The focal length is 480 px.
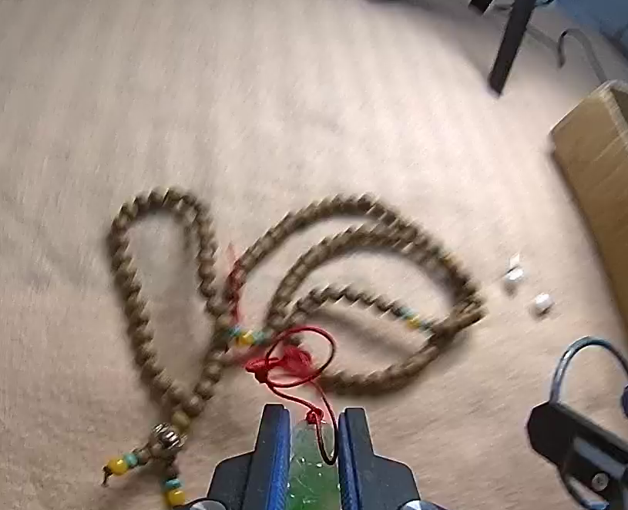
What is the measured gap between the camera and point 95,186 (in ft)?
0.590

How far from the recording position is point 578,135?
269 millimetres

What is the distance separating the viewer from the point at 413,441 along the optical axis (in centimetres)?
16.9

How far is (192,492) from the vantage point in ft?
0.449

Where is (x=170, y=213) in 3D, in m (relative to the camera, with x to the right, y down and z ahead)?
(-0.057, -0.018, 0.185)

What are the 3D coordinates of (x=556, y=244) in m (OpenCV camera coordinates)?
(0.142, -0.009, 0.253)

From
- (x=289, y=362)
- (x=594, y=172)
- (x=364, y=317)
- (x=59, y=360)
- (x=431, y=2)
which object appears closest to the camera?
(x=59, y=360)

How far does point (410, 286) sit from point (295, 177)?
71mm

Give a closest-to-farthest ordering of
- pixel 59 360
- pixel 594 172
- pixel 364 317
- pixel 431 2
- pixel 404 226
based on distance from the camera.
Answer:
1. pixel 59 360
2. pixel 364 317
3. pixel 404 226
4. pixel 594 172
5. pixel 431 2

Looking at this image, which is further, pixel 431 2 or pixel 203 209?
pixel 431 2

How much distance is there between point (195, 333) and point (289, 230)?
58mm

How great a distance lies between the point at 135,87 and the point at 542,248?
0.763ft

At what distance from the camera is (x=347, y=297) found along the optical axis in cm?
18.3

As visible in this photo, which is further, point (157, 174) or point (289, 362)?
point (157, 174)

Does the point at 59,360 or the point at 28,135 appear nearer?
the point at 59,360

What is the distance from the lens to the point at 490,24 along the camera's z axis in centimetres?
38.5

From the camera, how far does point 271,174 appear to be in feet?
0.688

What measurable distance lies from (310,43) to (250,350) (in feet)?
0.642

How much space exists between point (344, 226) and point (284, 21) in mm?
155

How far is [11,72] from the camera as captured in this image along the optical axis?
0.195 m

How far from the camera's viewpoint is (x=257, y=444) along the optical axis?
96 mm

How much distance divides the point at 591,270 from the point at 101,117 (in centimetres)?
28.1

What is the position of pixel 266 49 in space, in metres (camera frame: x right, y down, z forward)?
(-0.027, -0.118, 0.254)
